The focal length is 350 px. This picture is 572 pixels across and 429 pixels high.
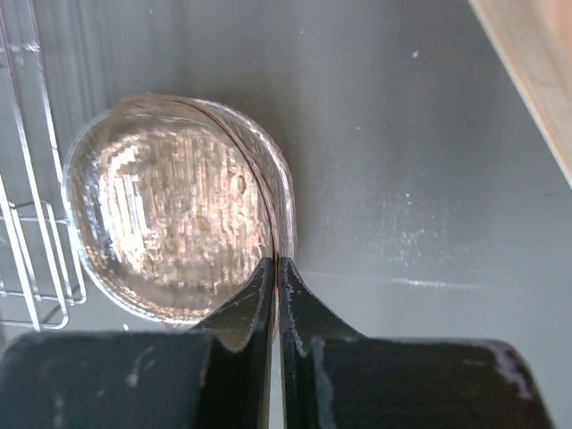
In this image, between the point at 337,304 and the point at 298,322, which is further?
the point at 337,304

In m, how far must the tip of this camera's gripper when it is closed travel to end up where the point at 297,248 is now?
0.091

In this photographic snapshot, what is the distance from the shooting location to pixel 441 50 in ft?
0.652

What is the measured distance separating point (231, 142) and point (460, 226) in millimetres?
155

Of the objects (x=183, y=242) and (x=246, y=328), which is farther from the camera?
(x=183, y=242)

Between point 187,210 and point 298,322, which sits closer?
point 298,322

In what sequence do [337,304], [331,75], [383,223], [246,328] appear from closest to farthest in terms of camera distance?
[246,328] < [331,75] < [383,223] < [337,304]

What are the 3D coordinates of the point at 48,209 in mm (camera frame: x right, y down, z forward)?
(-182, -6, 266)

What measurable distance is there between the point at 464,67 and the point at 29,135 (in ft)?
0.968

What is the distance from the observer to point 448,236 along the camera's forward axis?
0.229 meters

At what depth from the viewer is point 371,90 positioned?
0.210 metres

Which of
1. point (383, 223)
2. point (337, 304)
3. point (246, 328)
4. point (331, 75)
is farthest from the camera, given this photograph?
point (337, 304)

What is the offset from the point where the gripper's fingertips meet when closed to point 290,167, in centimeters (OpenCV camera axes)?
(0.6, -5.3, 8.1)

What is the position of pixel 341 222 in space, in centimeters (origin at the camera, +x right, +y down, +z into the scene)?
(3.8, 0.4, 23.7)

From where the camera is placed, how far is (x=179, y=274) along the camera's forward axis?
23.4cm

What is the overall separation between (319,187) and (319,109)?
0.049m

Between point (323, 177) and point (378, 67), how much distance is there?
0.073 meters

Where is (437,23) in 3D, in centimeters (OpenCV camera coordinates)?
(8.5, -10.9, 19.5)

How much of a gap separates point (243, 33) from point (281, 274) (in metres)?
0.162

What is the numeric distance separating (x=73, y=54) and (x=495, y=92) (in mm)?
266

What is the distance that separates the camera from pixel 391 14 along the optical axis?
19.7 cm

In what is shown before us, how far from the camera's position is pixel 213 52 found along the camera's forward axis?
21.7 centimetres

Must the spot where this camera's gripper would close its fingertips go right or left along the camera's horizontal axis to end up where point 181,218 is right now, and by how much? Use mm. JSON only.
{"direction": "left", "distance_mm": 63}

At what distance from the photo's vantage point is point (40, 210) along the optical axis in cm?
26.8

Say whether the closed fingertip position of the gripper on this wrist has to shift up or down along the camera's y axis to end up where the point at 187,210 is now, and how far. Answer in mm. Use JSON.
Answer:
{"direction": "up", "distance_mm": 25}

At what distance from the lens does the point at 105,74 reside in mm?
231

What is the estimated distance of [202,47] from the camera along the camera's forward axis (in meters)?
0.217
